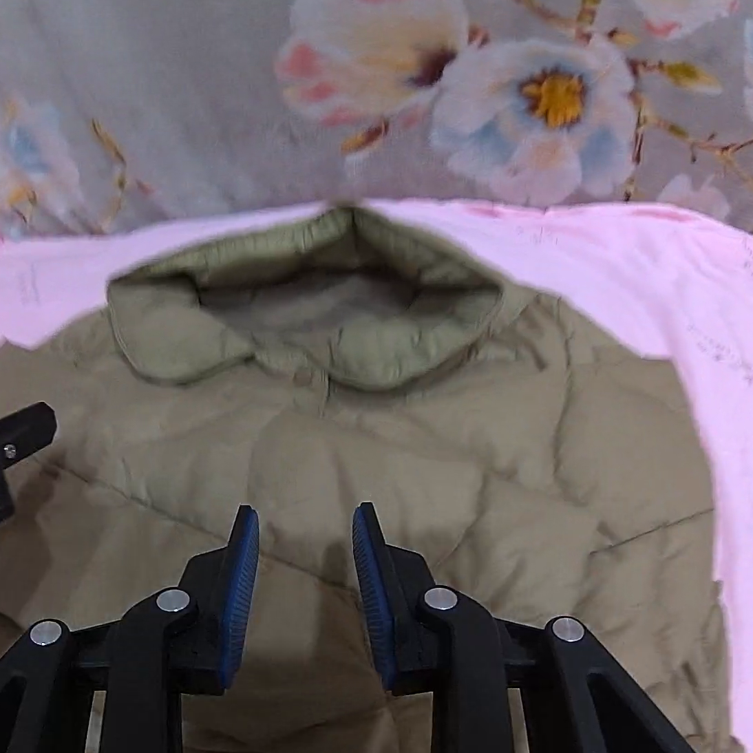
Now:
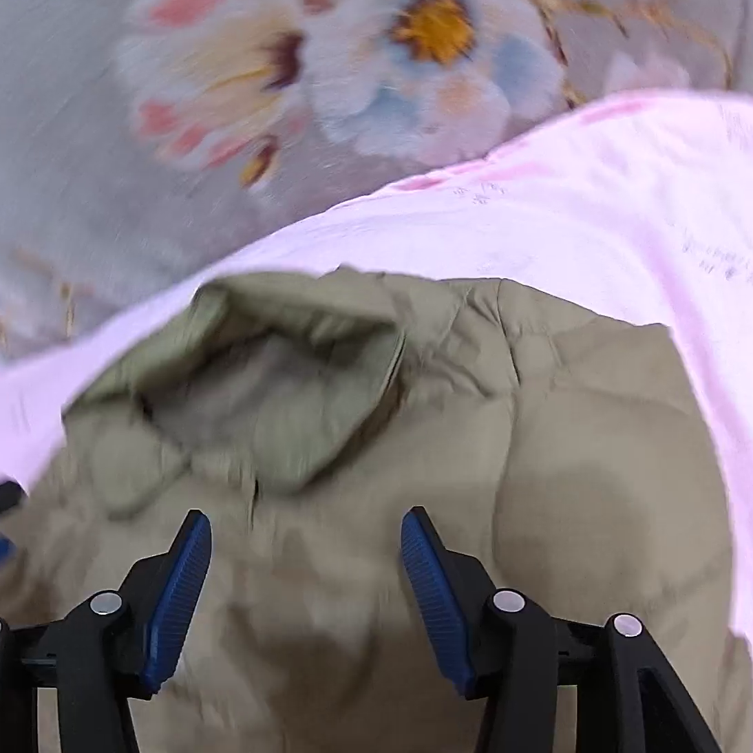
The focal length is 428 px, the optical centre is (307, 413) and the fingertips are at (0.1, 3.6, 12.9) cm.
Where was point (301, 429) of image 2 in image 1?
[394, 347]
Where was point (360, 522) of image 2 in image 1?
[438, 429]
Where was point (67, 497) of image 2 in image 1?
[85, 365]
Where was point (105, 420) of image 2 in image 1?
[164, 296]
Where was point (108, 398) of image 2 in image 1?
[174, 277]
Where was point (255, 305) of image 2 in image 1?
[382, 233]
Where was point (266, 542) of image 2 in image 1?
[346, 426]
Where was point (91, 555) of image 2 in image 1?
[116, 418]
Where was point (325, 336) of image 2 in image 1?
[435, 280]
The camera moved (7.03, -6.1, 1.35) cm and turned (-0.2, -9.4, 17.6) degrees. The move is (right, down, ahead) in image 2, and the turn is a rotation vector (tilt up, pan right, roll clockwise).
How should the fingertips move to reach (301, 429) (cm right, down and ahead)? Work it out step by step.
Match in image 1: (394, 347)
Lens distortion: small
Without the rotation = (394, 347) rotated by (0.2, 9.4, -17.6) degrees = (443, 307)
Parallax in x = 443 − 301 = 142 px
Pixels from centre = 443 − 307 = 136 px
Depth = (focal length × move right − pixels from centre × move ahead) / parallax = (428 × 7.03 − 136 × 1.35) / 142 = (3008.84 − 183.6) / 142 = 2825.24 / 142 = 19.9 cm
Right of the camera = (x − centre x) × depth / focal length = (301 − 307) × 19.9 / 428 = -0.3 cm
Down from the camera = (y − centre y) × depth / focal length = (429 − 413) × 19.9 / 428 = 0.7 cm
Offset = (right, down, depth) − fingertips = (-0.3, 0.7, 19.9) − (0.1, 3.6, 12.9) = (-0.4, -2.9, 7.0) cm
Between the fingers? no
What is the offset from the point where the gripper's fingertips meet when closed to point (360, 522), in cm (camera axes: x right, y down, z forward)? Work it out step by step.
Match in image 1: (438, 429)
Lens distortion: small
Without the rotation = (438, 429) rotated by (0.2, 9.4, -17.6) degrees = (517, 374)
Parallax in x = 517 − 360 = 157 px
Pixels from centre = 517 − 307 = 210 px
Depth = (focal length × move right − pixels from centre × move ahead) / parallax = (428 × 7.03 − 210 × 1.35) / 157 = (3008.84 − 283.5) / 157 = 2725.34 / 157 = 17.4 cm
Right of the camera ≈ 2.2 cm
Down from the camera ≈ 4.6 cm
Offset = (right, down, depth) − fingertips = (2.2, 4.6, 17.4) − (0.1, 3.6, 12.9) = (2.1, 1.0, 4.5) cm
Between the fingers? no
